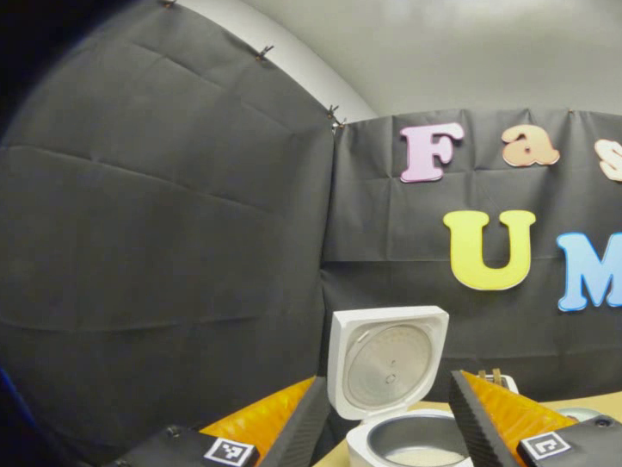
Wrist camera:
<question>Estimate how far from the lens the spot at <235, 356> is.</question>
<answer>78.8 cm</answer>
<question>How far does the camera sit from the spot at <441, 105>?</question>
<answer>266.1 cm</answer>
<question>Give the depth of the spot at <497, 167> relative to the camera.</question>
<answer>90.7 cm</answer>
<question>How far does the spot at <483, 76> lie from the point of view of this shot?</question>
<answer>192.7 cm</answer>
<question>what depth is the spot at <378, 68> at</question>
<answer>240.2 cm</answer>
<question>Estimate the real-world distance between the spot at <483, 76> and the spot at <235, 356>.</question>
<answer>316.4 cm</answer>
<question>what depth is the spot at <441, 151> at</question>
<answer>109.0 cm</answer>
